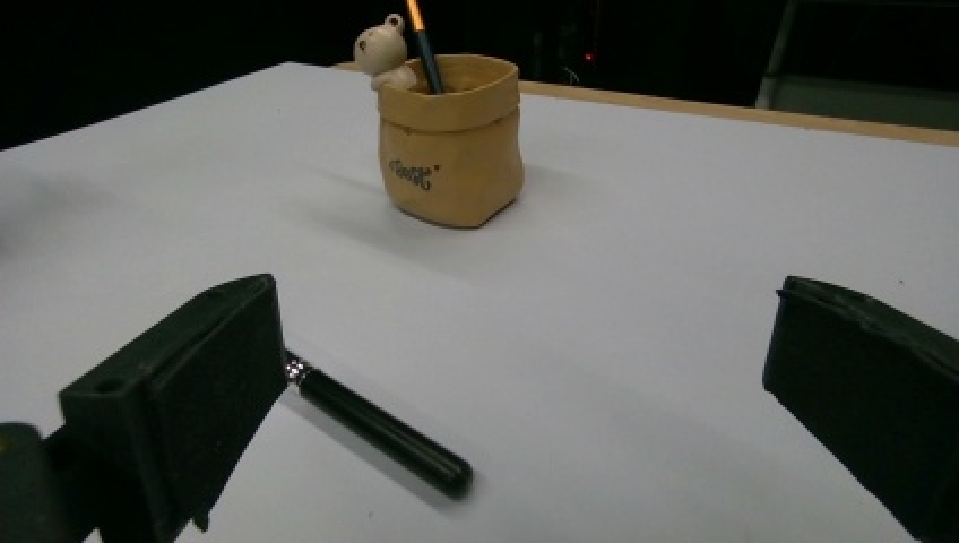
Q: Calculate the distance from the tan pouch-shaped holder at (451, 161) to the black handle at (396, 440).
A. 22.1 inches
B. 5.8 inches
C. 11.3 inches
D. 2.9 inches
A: B
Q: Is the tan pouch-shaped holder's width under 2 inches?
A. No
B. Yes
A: A
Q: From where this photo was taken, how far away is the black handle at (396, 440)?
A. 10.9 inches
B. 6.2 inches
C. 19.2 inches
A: B
